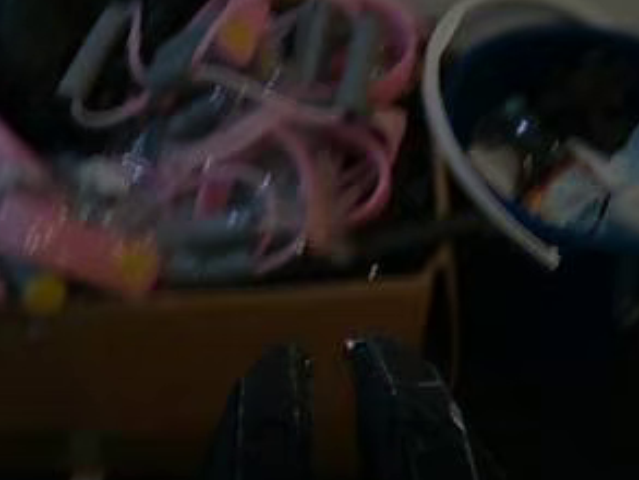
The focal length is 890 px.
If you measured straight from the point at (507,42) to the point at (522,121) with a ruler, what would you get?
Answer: 7.8 cm
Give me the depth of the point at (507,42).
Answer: 87.9 cm
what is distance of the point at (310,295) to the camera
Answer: 67.8 cm
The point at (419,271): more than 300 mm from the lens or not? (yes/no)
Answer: Yes
